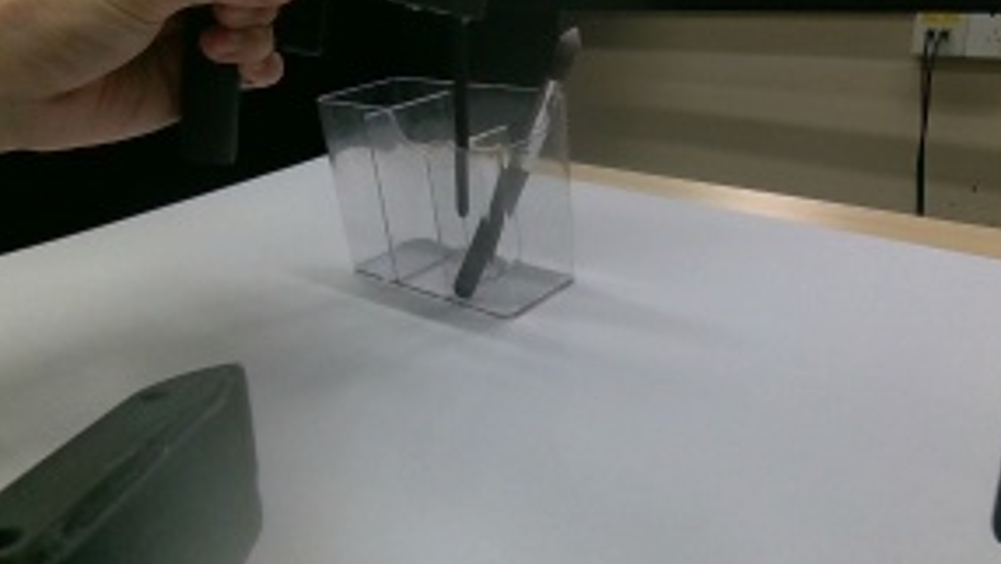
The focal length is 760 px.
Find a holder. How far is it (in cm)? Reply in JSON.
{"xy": [383, 166], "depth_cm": 38.6}
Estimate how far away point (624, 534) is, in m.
0.24
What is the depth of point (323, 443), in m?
0.30
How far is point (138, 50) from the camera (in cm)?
29.5
